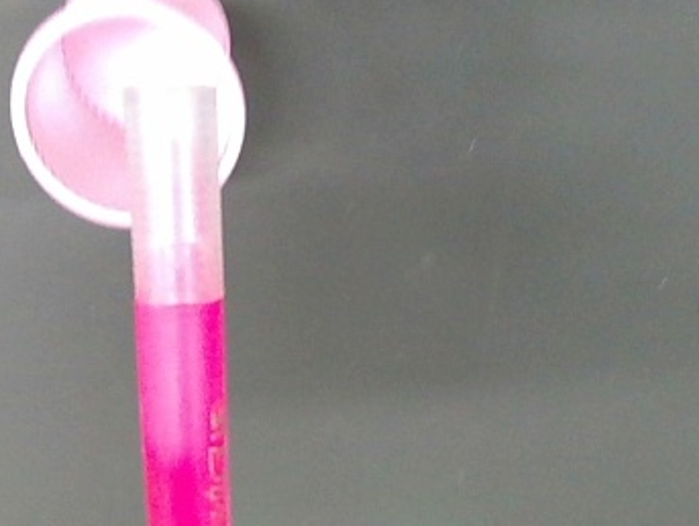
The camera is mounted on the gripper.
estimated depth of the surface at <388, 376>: 513 millimeters
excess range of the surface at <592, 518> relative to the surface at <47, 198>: 194 millimeters
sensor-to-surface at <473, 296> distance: 492 millimeters
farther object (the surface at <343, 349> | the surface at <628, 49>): The surface at <343, 349>
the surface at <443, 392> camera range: 527 millimeters
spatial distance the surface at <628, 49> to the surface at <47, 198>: 309 millimeters
